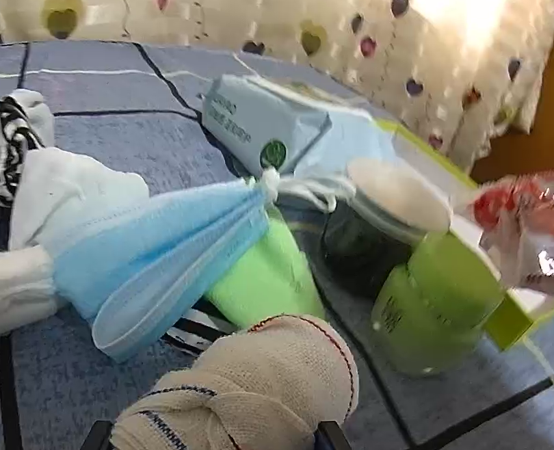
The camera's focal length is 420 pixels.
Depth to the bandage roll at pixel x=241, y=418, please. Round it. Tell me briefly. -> Estimated at 10 centimeters.
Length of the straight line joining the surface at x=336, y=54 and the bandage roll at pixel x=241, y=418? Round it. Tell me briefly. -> Estimated: 84 centimeters.
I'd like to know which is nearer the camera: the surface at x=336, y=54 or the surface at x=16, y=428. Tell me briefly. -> The surface at x=16, y=428 is closer to the camera.
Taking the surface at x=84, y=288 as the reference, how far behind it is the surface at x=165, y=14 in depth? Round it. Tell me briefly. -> The gap is 51 centimeters.
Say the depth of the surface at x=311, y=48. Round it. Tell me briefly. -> About 82 centimeters.
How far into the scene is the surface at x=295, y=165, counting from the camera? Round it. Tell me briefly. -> Estimated at 28 centimeters.
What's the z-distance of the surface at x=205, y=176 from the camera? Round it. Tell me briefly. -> Close to 29 centimeters.
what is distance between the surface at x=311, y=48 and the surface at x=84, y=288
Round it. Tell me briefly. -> Straight line: 80 centimeters.
